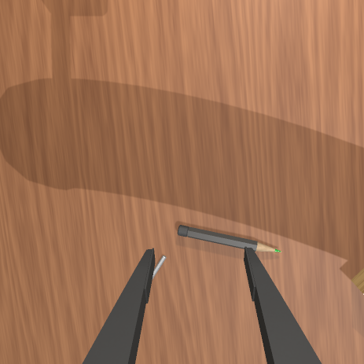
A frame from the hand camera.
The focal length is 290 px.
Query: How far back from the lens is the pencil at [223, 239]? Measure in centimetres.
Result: 26.7 centimetres
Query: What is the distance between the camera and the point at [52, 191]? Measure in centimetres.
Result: 30.3 centimetres
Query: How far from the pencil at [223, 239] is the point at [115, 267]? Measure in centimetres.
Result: 11.4 centimetres
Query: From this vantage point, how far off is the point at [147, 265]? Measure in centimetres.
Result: 14.8 centimetres
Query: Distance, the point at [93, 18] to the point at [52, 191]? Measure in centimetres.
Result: 16.9 centimetres
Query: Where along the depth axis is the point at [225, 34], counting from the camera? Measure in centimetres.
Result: 25.6 centimetres
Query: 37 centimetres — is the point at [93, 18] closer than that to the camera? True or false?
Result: True
